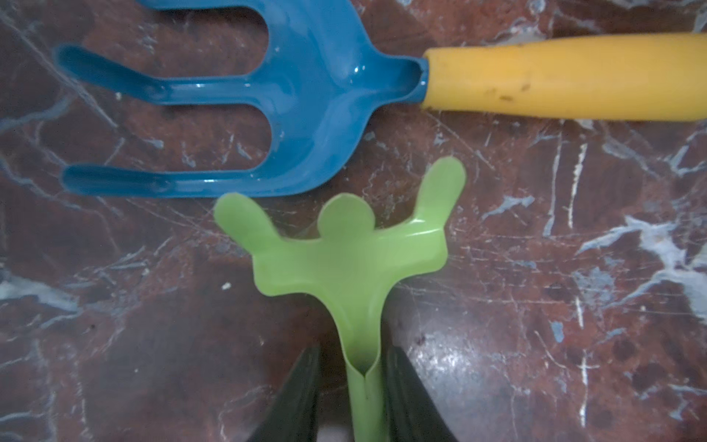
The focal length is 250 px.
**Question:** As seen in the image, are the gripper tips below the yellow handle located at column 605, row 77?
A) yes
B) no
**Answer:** A

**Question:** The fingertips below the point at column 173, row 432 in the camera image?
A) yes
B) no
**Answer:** B

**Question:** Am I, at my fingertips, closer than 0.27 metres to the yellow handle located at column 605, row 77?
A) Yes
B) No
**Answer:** A

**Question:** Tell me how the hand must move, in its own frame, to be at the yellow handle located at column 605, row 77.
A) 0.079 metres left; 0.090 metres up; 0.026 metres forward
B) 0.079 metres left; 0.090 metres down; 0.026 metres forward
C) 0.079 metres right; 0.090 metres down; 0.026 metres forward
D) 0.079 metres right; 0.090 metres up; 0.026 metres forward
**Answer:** D

